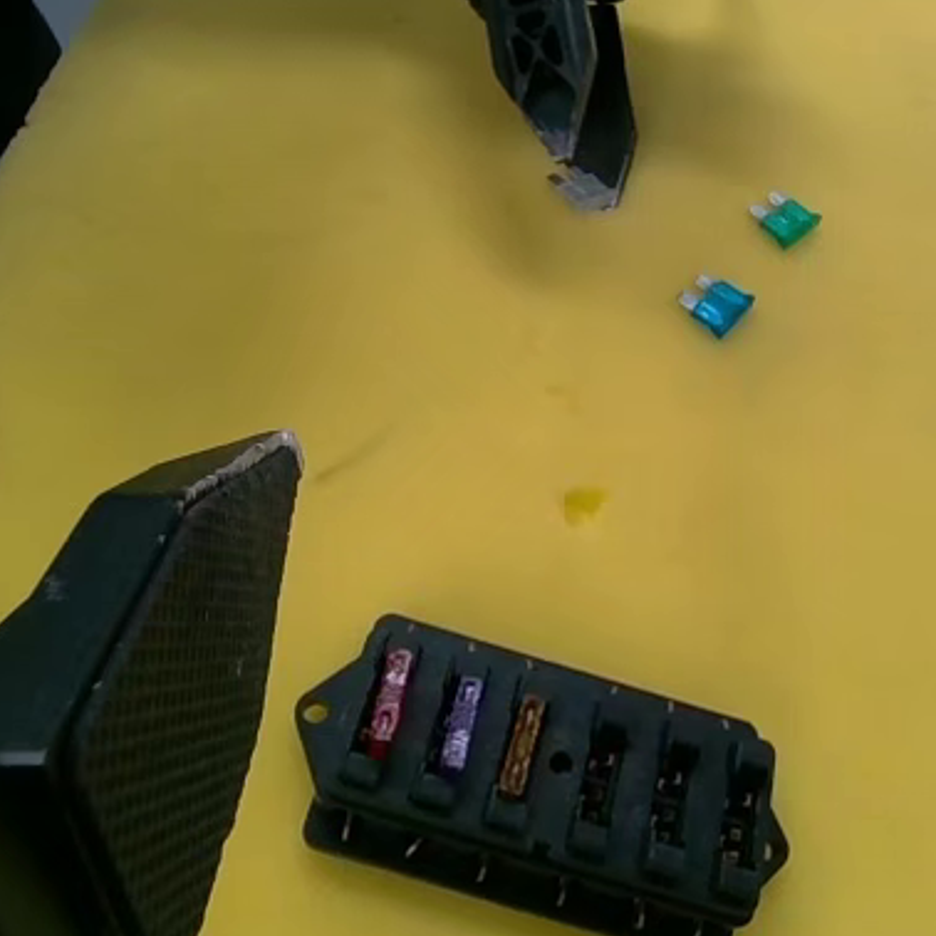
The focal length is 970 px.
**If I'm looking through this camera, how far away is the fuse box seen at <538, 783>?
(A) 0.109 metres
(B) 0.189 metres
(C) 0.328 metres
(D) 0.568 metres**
B

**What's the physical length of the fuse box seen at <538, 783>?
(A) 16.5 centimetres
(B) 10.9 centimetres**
B

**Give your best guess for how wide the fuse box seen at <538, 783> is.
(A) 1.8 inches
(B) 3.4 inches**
A

